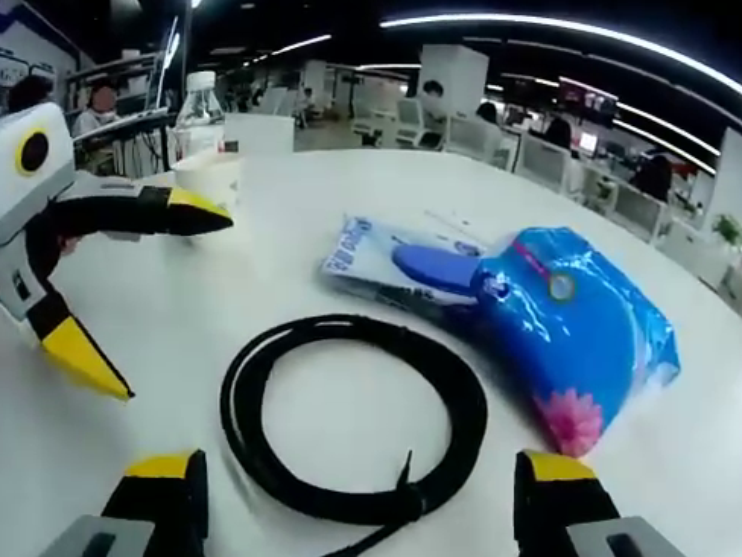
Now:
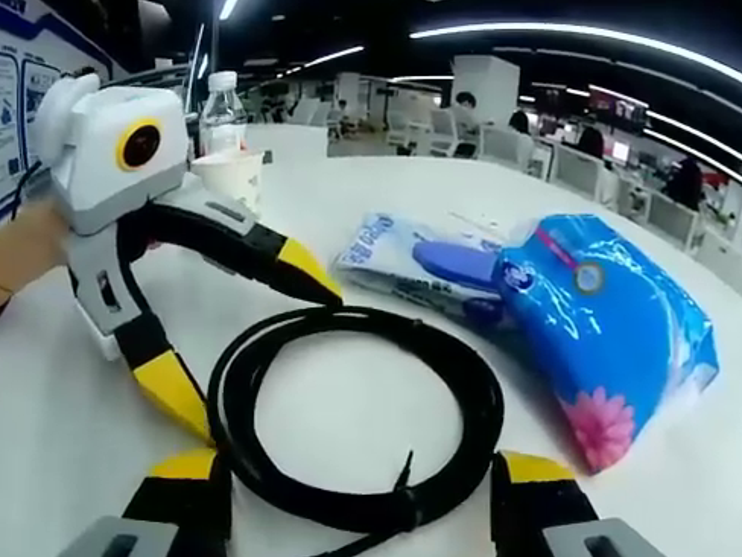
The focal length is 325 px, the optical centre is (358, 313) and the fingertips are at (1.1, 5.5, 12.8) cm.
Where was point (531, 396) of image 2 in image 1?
[507, 394]
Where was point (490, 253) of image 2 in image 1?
[465, 256]
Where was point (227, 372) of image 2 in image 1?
[232, 386]
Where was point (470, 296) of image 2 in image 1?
[450, 301]
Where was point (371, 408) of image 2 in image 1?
[367, 412]
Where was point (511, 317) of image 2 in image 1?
[489, 321]
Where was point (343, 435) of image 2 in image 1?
[344, 439]
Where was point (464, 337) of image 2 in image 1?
[446, 341]
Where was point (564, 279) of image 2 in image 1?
[538, 288]
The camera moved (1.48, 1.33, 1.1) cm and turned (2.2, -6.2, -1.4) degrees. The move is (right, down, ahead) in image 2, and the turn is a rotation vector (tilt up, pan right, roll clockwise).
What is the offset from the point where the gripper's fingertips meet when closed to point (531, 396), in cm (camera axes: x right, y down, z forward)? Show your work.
Same point in image 1: (507, 394)
Lens distortion: too large to triangulate
Depth by eye ≈ 15.8 cm
Right of the camera ≈ 9.6 cm
Down from the camera ≈ 4.6 cm
Offset = (right, down, depth) − fingertips = (9.6, 4.6, 15.8) − (1.1, 5.5, 12.8) = (8.5, -0.9, 3.0) cm
Between the fingers? no
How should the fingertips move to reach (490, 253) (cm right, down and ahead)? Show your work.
Same point in image 1: (465, 256)
Lens distortion: too large to triangulate
Depth by eye ≈ 27.5 cm
Right of the camera ≈ 12.0 cm
Down from the camera ≈ -5.4 cm
Offset = (right, down, depth) − fingertips = (12.0, -5.4, 27.5) − (1.1, 5.5, 12.8) = (10.9, -10.9, 14.7) cm
Between the fingers? no
